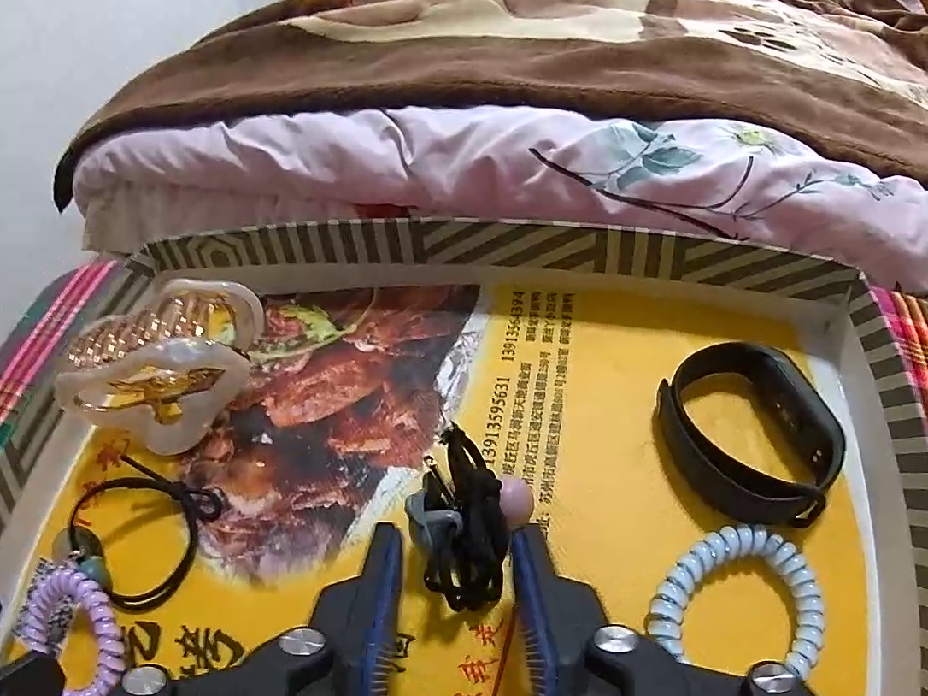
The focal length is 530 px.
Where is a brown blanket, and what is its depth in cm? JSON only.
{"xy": [455, 26], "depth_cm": 62.6}
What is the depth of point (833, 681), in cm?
10.5
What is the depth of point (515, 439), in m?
0.167
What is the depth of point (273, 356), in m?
0.207
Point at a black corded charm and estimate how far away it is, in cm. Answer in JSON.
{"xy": [459, 527], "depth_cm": 13.5}
